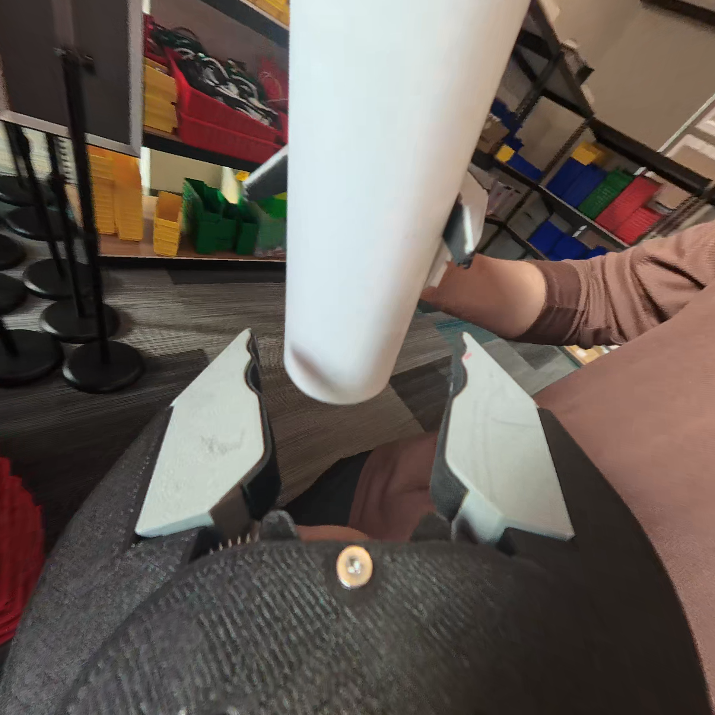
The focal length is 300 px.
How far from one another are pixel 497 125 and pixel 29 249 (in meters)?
2.87

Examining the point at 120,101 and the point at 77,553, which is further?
the point at 120,101

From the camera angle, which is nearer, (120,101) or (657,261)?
(657,261)

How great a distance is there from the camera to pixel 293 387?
4.957 feet

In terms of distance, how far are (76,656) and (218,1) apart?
5.394 feet

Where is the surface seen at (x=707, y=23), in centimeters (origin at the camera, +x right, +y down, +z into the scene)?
(319.5, -304.6, 273.7)

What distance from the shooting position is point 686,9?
278.3 cm

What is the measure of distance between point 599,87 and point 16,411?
5429mm

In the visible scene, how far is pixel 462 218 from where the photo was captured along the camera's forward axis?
0.403 ft

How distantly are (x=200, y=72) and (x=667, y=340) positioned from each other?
1.69 metres

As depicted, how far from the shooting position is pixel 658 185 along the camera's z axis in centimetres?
280.7

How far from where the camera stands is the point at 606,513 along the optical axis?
0.201ft

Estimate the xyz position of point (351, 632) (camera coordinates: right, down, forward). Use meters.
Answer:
(-0.001, 0.039, 0.043)

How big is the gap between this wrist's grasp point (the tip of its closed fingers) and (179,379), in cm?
136.0

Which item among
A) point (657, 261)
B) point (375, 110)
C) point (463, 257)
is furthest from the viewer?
point (657, 261)

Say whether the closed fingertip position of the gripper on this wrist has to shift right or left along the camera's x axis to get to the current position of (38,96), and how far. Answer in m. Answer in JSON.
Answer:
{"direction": "left", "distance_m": 0.642}

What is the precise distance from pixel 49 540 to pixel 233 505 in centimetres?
119.9

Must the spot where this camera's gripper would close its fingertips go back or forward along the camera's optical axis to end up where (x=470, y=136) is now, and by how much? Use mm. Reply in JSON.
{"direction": "back", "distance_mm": 53}

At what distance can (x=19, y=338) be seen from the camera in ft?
3.53

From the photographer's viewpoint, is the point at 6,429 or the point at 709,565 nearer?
the point at 709,565

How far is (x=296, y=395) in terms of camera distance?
1490 millimetres

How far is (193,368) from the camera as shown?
1.34 m

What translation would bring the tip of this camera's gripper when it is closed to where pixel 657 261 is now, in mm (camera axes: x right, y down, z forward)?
(293, -79, 140)

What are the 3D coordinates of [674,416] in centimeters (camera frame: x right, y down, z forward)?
(16.9, 3.2, 16.0)

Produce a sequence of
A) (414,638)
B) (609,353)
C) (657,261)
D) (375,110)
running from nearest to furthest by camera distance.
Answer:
(414,638)
(375,110)
(609,353)
(657,261)

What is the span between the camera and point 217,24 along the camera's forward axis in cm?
149.7

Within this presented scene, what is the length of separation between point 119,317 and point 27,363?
1.185 feet
